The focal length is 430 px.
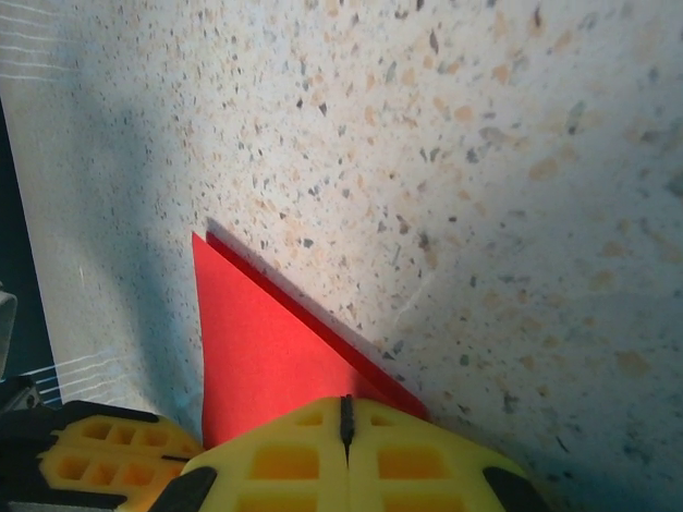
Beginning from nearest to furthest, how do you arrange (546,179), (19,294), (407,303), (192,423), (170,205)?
(546,179) < (407,303) < (170,205) < (192,423) < (19,294)

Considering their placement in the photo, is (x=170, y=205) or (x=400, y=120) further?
(x=170, y=205)

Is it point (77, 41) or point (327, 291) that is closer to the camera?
point (327, 291)

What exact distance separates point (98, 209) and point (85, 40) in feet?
0.304

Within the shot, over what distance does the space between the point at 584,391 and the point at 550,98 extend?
0.136ft

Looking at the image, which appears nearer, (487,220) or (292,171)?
(487,220)

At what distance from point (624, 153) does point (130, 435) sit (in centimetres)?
19.9

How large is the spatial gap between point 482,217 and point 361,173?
2.8 centimetres

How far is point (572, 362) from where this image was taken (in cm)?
6.1

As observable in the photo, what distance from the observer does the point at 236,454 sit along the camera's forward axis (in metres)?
0.066

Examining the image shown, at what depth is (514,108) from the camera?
0.061 metres

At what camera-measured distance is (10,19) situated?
37.5 centimetres

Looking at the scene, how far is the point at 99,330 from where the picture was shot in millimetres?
321

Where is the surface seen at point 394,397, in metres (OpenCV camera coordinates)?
(0.011, 0.029, 0.088)

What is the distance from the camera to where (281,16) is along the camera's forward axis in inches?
3.81

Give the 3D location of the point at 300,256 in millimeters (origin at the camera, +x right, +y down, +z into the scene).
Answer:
(-10, 0, 107)

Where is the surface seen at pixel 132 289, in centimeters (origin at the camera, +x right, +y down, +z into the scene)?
(-11.4, 1.8, 23.2)

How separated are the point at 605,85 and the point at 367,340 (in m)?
0.063

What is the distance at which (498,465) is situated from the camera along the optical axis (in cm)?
6.2

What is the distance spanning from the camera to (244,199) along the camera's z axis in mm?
123

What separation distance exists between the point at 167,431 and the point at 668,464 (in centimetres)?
18.1

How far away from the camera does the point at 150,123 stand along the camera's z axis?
0.552 feet

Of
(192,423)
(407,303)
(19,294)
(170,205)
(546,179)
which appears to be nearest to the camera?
(546,179)
